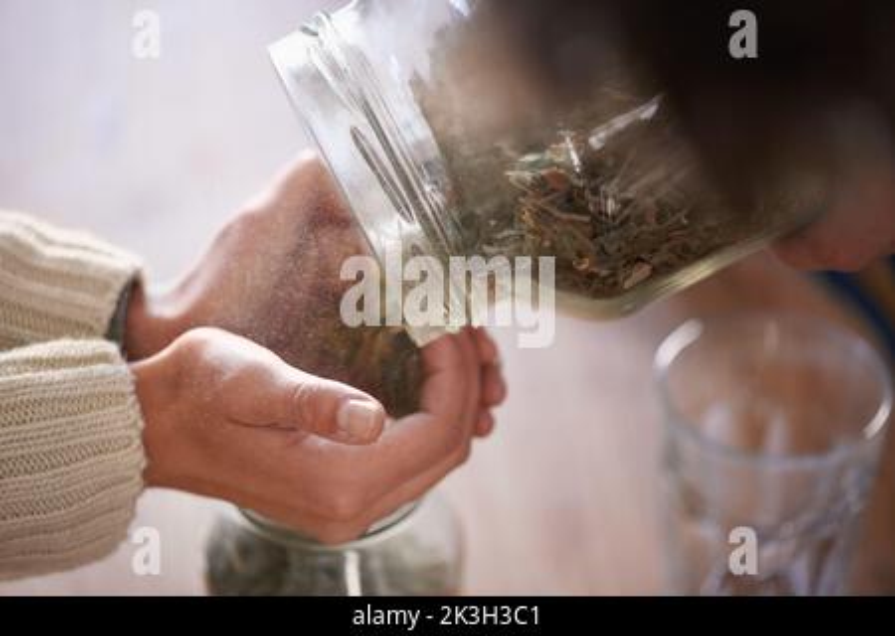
Seen from the camera, the glass jar at x=341, y=567 lies at a depth of 0.825 meters.
